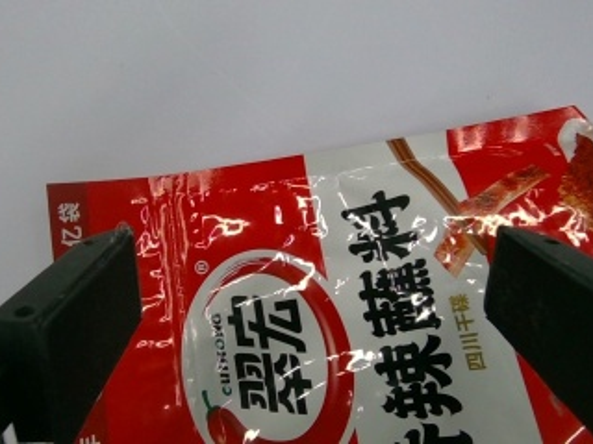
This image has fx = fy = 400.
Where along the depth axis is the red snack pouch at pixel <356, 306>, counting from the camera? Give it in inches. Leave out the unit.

6.1

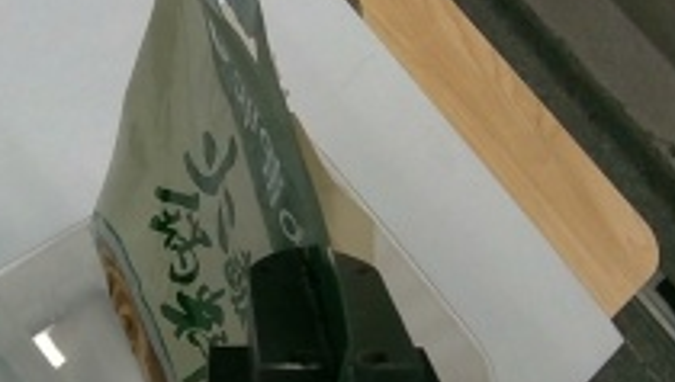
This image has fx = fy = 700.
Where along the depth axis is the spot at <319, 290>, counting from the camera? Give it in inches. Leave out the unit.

3.7

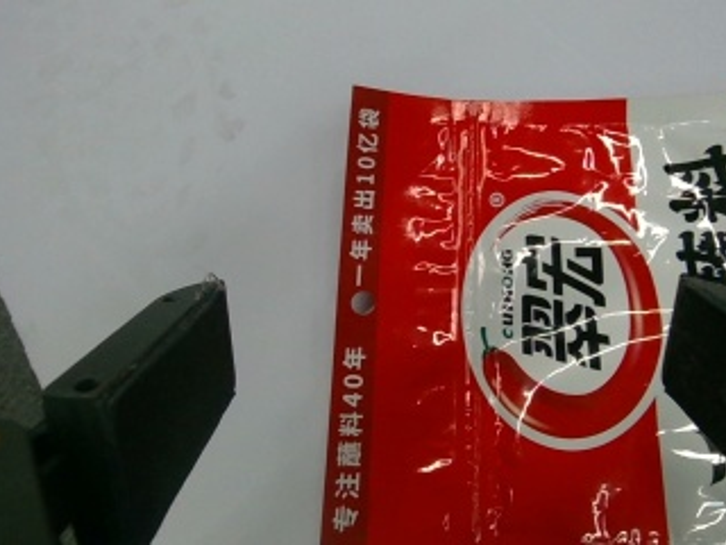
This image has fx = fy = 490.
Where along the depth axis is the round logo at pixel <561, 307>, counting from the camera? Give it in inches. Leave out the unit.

6.3

